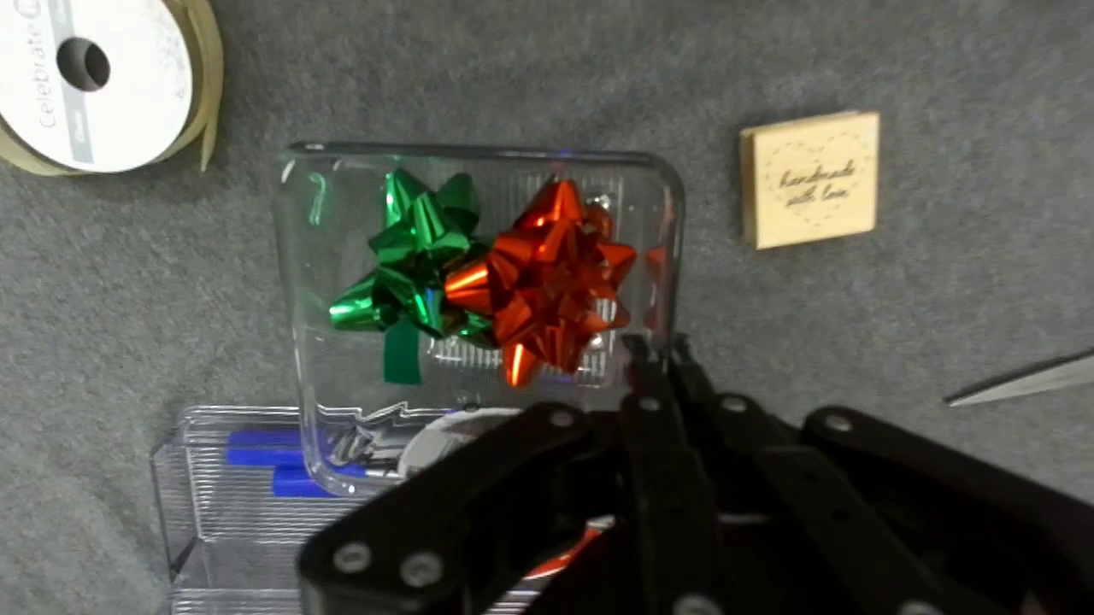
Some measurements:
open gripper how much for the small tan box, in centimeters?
5.6 centimetres
